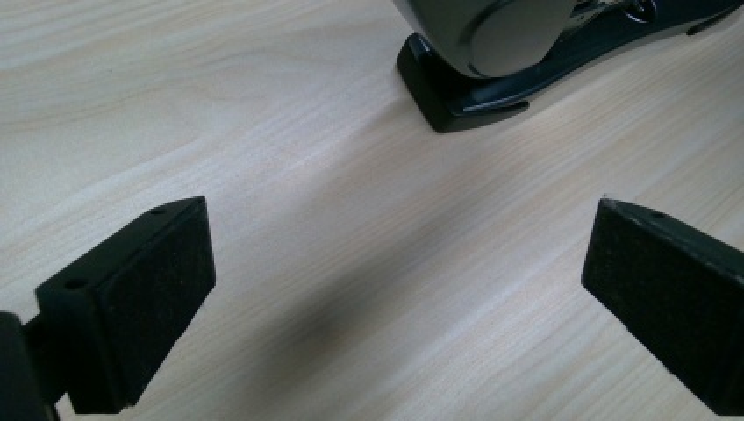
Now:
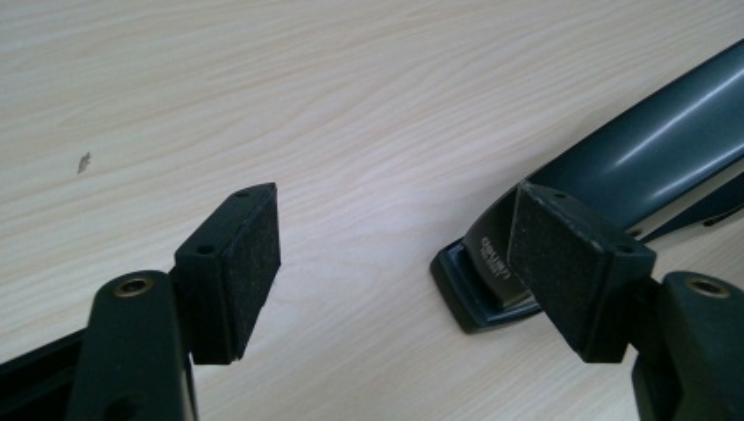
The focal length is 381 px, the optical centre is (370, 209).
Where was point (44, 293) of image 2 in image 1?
out of view
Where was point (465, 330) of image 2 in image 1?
[438, 130]
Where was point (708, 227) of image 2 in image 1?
[690, 36]
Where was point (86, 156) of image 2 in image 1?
out of view
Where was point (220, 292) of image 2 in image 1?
on the gripper
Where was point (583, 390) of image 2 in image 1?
[558, 187]
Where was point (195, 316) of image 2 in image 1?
on the gripper
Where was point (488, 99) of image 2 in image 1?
out of view
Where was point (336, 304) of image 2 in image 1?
[285, 102]
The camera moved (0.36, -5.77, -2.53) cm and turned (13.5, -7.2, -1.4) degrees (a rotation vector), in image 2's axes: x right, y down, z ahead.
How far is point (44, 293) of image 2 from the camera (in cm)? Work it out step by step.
In image 1: out of view, so can't triangulate
Depth ≈ 19.4 cm
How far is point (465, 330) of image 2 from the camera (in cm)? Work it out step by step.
In image 1: (438, 130)
Lens distortion: small
Without the rotation = (438, 130) rotated by (-13.5, 7.2, 1.4) degrees = (488, 222)
Disparity in y = 222 - 330 = -108 px
Pixels from centre = 222 - 209 = 13 px
Depth = (focal length * move down - pixels from centre * move ahead) / disparity = (381 * (-5.77) - 13 * (-2.53)) / (-108) = (-2198.37 - (-32.89)) / (-108) = -2165.48 / (-108) = 20.1 cm
